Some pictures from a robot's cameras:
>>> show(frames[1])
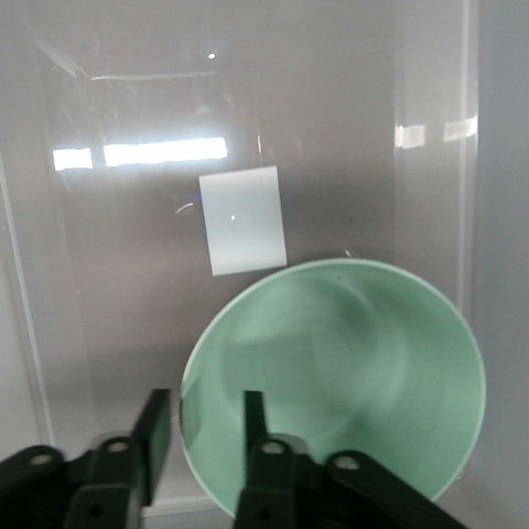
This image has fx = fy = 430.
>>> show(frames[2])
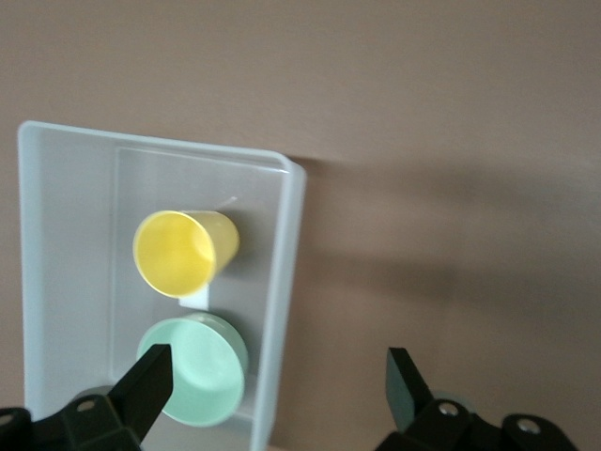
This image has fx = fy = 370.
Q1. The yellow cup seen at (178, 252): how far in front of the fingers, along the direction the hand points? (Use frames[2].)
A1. 20.3 cm.

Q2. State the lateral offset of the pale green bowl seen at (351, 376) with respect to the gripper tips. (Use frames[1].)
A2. Right: 7.0 cm.

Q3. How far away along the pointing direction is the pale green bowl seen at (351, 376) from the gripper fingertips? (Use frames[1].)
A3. 5.0 cm.

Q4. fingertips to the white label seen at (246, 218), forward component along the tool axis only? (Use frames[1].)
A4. 3.9 cm.

